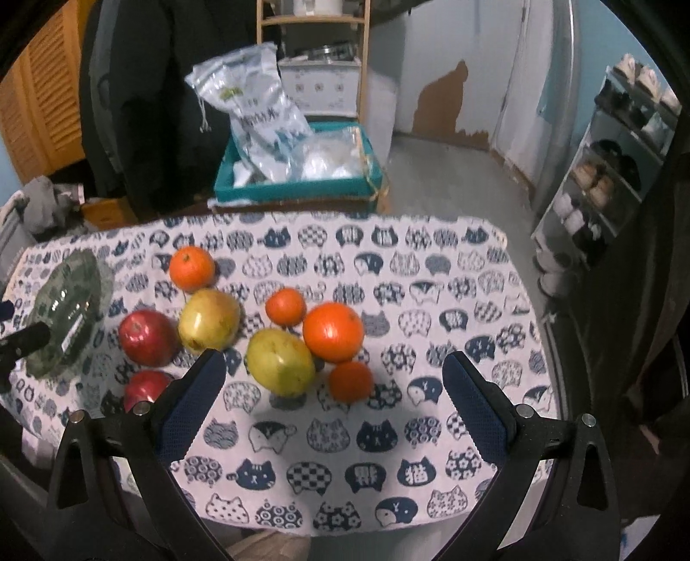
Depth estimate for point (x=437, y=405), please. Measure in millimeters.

approx. 249 millimeters

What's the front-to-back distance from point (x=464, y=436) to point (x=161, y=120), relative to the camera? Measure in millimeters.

approx. 240 millimeters

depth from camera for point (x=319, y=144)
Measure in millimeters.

approx. 503 millimeters

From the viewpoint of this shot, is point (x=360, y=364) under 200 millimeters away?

no

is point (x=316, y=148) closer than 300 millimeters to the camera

no

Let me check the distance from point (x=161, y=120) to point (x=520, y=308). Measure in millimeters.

approx. 815 millimeters

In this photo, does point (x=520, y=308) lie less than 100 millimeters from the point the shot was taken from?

no

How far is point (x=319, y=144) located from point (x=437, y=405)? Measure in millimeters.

approx. 508 millimeters

